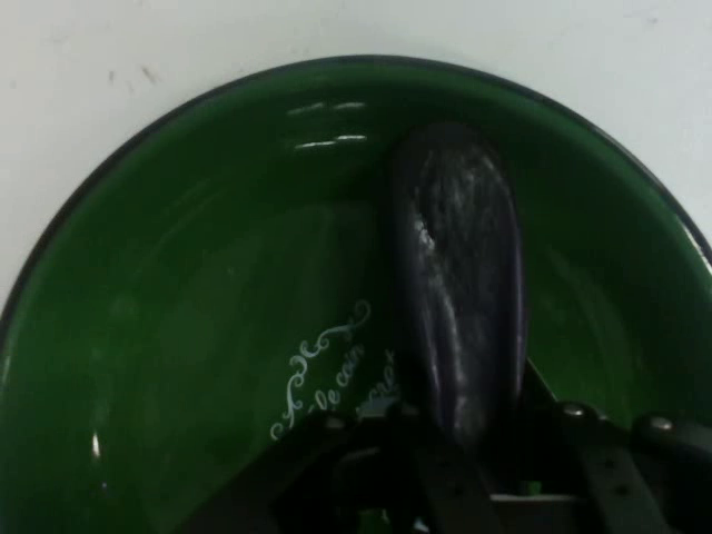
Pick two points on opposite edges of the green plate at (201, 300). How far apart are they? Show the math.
Real span ≈ 11.3 cm
Opposite edges: (290, 66), (358, 405)
Span in pixels = √((358 - 290)² + (405 - 66)²) = 346 px
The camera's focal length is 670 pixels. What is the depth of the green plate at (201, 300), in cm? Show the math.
Depth = focal length · real span / span in pixels = 670 · 11.3 / 346 = 21.9 cm
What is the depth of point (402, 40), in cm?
24.4
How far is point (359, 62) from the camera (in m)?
0.215
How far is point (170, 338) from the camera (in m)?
0.228
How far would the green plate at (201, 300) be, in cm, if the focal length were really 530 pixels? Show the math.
Depth = focal length · real span / span in pixels = 530 · 11.3 / 346 = 17.3 cm
